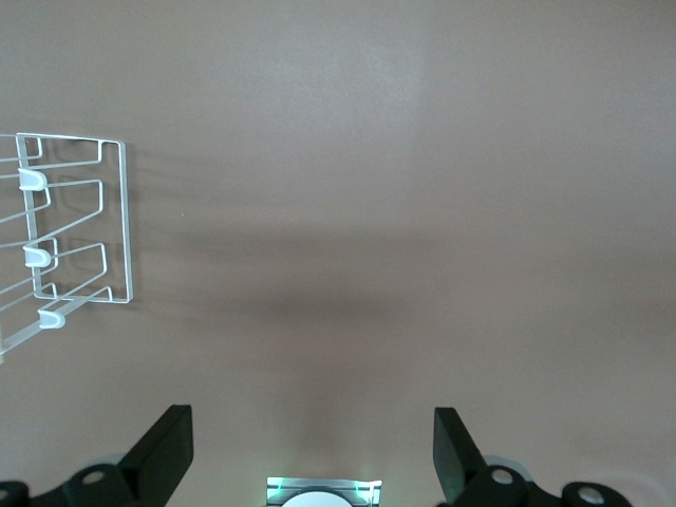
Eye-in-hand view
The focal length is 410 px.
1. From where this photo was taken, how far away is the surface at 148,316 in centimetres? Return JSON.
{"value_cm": 61}
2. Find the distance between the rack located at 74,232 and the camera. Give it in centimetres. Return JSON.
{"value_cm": 57}
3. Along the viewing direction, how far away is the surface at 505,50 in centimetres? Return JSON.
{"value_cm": 52}
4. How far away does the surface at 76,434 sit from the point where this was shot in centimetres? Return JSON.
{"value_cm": 66}
